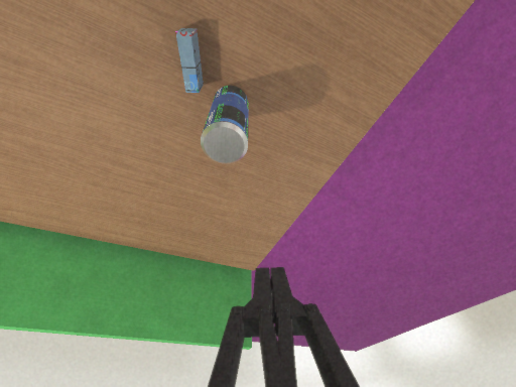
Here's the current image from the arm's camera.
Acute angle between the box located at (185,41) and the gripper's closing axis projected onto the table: 87°
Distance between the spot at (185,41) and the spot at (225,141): 5.2 inches
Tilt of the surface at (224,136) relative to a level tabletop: 0°
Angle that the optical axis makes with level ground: 48°
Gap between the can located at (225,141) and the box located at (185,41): 0.8 inches
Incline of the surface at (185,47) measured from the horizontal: 0°
